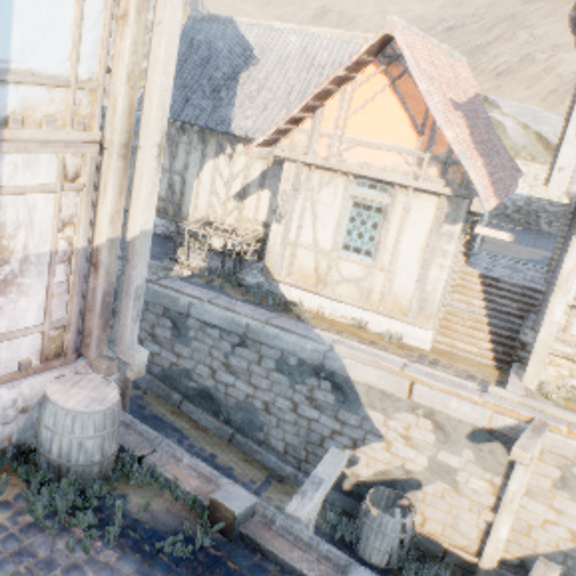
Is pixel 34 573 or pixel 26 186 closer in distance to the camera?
pixel 34 573

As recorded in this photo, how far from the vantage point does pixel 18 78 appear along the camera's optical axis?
6244mm

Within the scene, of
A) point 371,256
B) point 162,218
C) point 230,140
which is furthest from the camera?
point 162,218

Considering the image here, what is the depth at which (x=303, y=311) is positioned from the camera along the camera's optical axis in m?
15.0

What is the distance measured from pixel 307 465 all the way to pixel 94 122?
30.1 feet

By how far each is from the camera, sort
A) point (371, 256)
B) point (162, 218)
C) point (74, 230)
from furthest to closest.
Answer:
1. point (162, 218)
2. point (371, 256)
3. point (74, 230)

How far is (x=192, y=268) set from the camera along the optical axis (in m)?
16.3

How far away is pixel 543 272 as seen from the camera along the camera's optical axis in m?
17.2

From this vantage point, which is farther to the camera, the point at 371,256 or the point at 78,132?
the point at 371,256

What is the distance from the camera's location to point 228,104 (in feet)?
57.8

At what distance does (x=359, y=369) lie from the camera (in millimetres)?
12893

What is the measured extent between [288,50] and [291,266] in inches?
270

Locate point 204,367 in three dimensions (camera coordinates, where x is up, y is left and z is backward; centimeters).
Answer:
(-179, 197, -1442)

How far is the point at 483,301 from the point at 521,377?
245 cm

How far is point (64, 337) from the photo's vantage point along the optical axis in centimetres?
806

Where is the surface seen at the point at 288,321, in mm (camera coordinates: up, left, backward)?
(-715, 87, -14047)

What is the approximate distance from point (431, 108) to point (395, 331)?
482 centimetres

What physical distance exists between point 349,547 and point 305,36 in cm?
1324

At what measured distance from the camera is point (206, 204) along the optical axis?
18.4 m

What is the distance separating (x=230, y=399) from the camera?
47.1ft

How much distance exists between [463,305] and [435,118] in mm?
4766

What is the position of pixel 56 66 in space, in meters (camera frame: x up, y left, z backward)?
(2.43, 2.55, -6.63)

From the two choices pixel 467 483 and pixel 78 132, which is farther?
pixel 467 483
